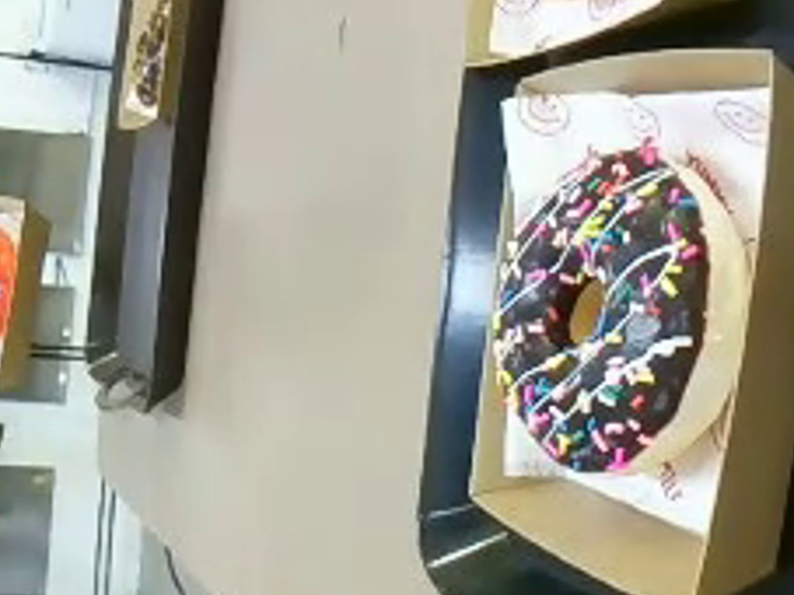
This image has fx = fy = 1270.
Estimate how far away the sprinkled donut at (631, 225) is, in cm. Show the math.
True span ≈ 9.0 cm
Opposite edges: (601, 469), (637, 149)
Apparent span = √((637 − 601)² + (469 − 149)²) = 322 px
Distance from the camera = focal length × true span / apparent span = 1270 × 9.0 / 322 = 35.5 cm
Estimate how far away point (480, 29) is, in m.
0.46
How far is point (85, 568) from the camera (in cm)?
444.6
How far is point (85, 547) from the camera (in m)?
4.44
